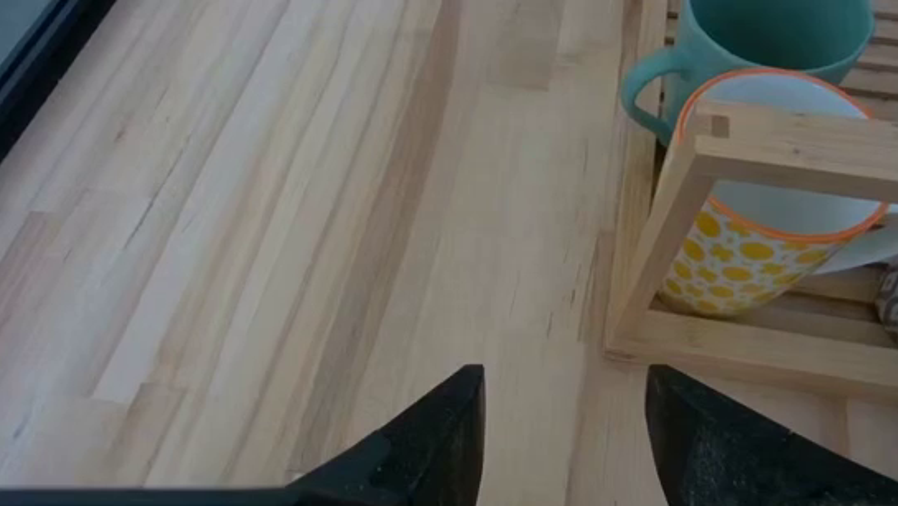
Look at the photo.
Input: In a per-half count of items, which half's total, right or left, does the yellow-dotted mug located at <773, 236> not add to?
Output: left
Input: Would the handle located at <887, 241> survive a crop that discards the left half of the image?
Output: yes
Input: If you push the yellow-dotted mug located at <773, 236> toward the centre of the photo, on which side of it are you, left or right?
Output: right
